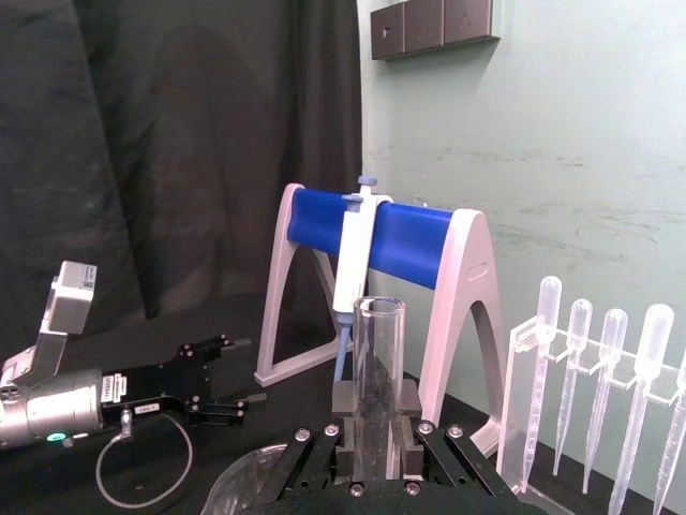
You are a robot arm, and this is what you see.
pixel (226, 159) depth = 82.8 cm
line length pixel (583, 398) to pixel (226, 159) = 78.9 cm
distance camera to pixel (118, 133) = 70.3 cm
